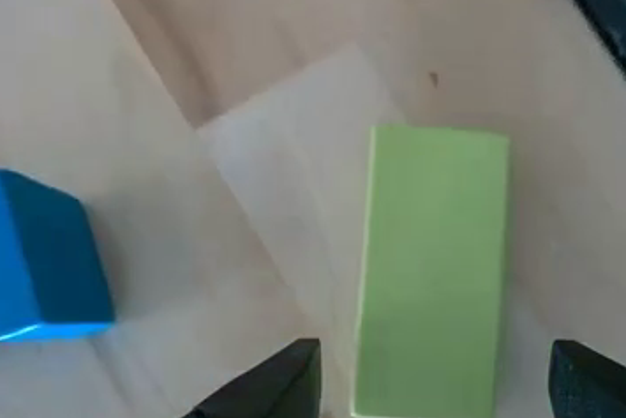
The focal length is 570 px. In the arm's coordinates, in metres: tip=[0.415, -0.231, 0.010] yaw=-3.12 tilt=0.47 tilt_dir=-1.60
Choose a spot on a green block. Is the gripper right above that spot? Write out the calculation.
Green block: at (431, 307)
Where the gripper would land: (444, 368)
Error right in the picture ≈ -0.002 m
Error up in the picture ≈ 0.012 m
Picture right, in the arm's axes = (cos(yaw), sin(yaw)) = (cos(-3.12), sin(-3.12)) = (-1.000, -0.022)
Picture up, in the arm's axes = (-sin(yaw), cos(yaw)) = (0.022, -1.000)
Move = error right * picture right + error up * picture up = -0.002 * (-1.000, -0.022) + 0.012 * (0.022, -1.000) = (0.002, -0.012) m
Target = tip + move = (0.415, -0.231) + (0.002, -0.012) = (0.417, -0.243) m
Distance to move = sqrt(0.002^2 + (-0.012)^2) = 0.012 m
Lined up (within 0.02 m)? 0.012 < 0.02, so yes
